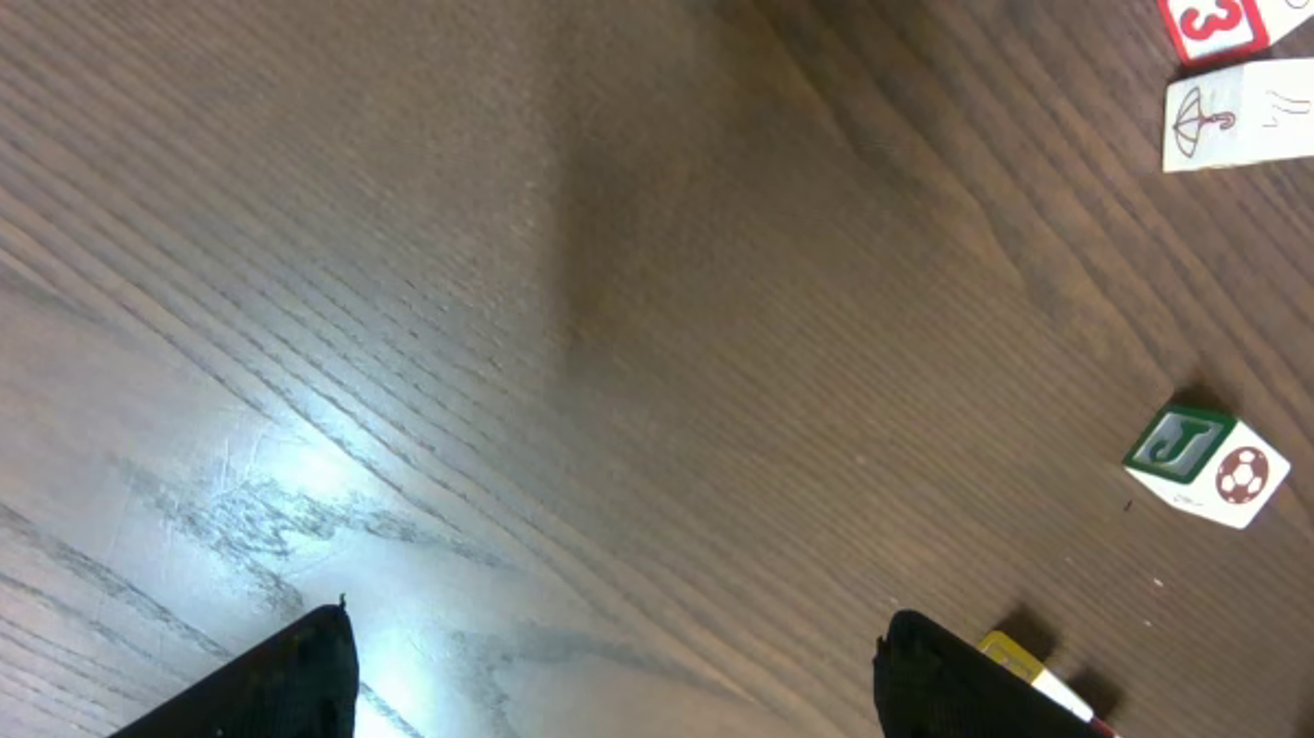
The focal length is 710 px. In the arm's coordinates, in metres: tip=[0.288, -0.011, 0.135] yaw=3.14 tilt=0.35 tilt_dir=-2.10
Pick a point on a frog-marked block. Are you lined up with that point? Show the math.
Frog-marked block: at (1199, 458)
Spot straight below the gripper: (538, 428)
Error right in the image ≈ 0.232 m
Error up in the image ≈ -0.012 m
Image right, in the arm's axes = (cos(yaw), sin(yaw)) = (cos(3.14), sin(3.14)) = (-1.000, 0.002)
Image up, in the arm's axes = (-sin(yaw), cos(yaw)) = (-0.002, -1.000)
Move = error right × image right + error up × image up = 0.232 × (-1.000, 0.002) + (-0.012) × (-0.002, -1.000) = (-0.232, 0.012) m
Goal = tip + move = (0.288, -0.011) + (-0.232, 0.012) = (0.056, 0.001) m
Length of the move = √((-0.232)² + 0.012²) = 0.232 m
Lined up (within 0.02 m)? 0.232 ≥ 0.02, so no
